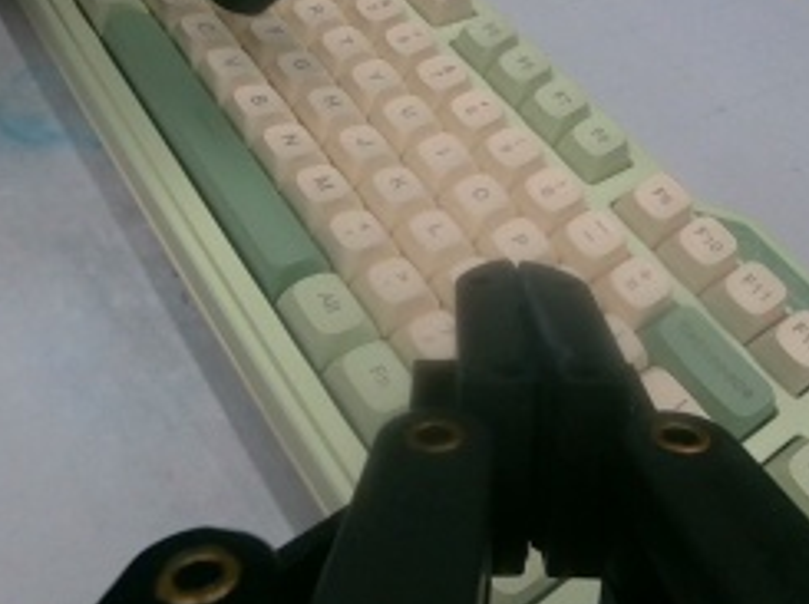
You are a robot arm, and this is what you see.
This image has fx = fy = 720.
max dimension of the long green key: 36 mm
